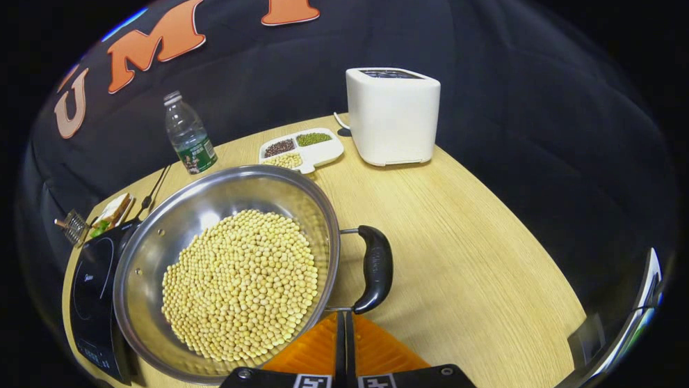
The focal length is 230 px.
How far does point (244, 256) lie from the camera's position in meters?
0.214

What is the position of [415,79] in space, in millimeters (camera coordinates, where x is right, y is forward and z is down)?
(91, 243, -170)

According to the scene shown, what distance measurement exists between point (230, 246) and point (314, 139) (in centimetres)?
27.9

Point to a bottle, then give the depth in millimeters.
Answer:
(188,133), 260 millimeters

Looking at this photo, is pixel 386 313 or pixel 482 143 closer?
pixel 386 313

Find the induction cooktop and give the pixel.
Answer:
(90,297)

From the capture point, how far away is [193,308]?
0.162m

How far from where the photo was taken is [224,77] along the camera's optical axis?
456 millimetres

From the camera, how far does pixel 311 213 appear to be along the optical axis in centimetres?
21.6

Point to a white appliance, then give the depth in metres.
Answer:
(392,116), 0.273 metres

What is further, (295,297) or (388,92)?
(388,92)

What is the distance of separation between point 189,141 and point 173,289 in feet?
0.767

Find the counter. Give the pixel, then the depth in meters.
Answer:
(473, 255), 0.198 meters

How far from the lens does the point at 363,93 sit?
10.37 inches

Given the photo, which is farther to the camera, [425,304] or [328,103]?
[328,103]

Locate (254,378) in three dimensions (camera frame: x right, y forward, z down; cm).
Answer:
(-3.4, 4.8, 7.5)

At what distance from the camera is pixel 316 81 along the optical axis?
0.556 meters

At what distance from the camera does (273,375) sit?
5.3 centimetres

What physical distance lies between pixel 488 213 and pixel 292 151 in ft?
1.082

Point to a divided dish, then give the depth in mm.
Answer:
(301, 150), 384 mm

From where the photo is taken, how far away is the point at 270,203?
260 mm

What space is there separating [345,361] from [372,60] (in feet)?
2.385
